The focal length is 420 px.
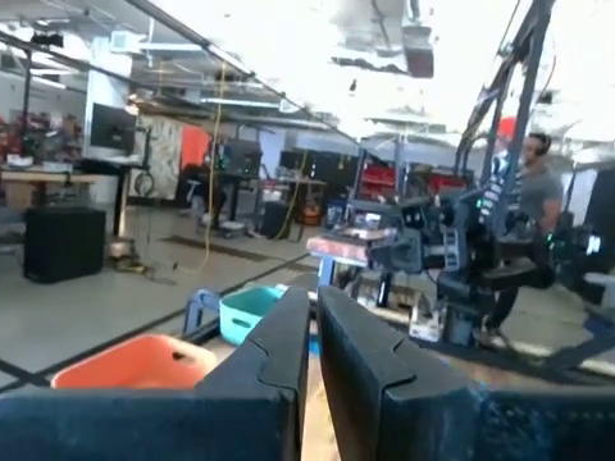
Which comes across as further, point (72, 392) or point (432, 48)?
point (432, 48)

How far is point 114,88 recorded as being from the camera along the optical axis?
16.509ft

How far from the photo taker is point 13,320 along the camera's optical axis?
2421mm

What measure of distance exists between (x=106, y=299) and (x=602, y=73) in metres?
4.949

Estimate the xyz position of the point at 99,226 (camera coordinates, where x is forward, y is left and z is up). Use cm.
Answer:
(350.1, 181.8, 4.0)

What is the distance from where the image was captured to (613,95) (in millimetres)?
4237

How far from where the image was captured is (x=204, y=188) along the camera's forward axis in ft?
17.846

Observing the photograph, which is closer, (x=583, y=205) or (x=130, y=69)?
(x=583, y=205)

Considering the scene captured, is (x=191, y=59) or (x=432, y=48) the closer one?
(x=432, y=48)

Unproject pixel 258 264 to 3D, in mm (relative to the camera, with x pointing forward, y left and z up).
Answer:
(4720, 567, -387)

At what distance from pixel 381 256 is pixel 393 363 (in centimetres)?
57.0

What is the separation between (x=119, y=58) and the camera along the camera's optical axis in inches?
196.80

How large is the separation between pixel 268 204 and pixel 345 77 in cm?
187.3

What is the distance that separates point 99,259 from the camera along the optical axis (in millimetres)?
3574

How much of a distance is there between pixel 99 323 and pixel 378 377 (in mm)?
2931

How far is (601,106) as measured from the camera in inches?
170.14

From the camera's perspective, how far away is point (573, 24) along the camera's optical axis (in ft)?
12.169
